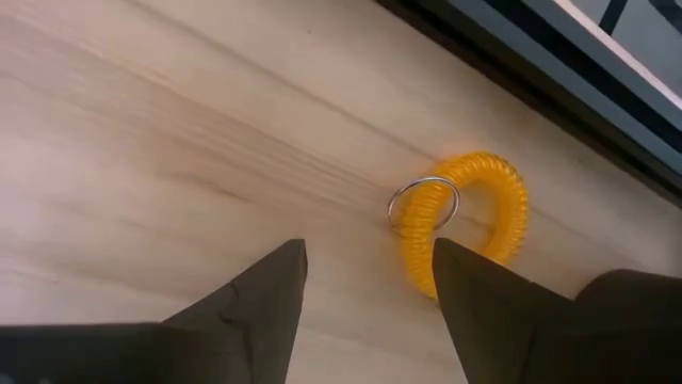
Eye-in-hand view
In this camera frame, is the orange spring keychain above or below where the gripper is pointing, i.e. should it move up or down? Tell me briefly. Up in the wrist-cam view.
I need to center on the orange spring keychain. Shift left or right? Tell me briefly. Right, no doubt.
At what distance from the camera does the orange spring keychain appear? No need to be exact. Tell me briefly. Approximately 10 centimeters.
